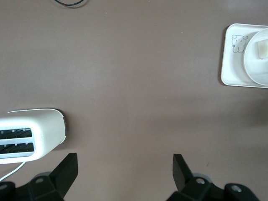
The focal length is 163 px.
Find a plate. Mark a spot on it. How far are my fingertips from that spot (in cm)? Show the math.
Where the fingertips would meet: at (125, 163), depth ≈ 16.4 cm
Plate: at (255, 67), depth ≈ 60.2 cm
Forward = object depth - fingertip depth = 60.2 - 16.4 = 43.8 cm
Right of the fingertips ≈ 46.1 cm
Down from the fingertips ≈ -19.4 cm
Straight-line distance = √(forward² + right² + down²) = √(43.8² + 46.1² + (-19.4)²) = 66.5 cm
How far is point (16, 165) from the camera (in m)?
0.610
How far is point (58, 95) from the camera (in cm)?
59.1
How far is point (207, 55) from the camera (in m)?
0.595
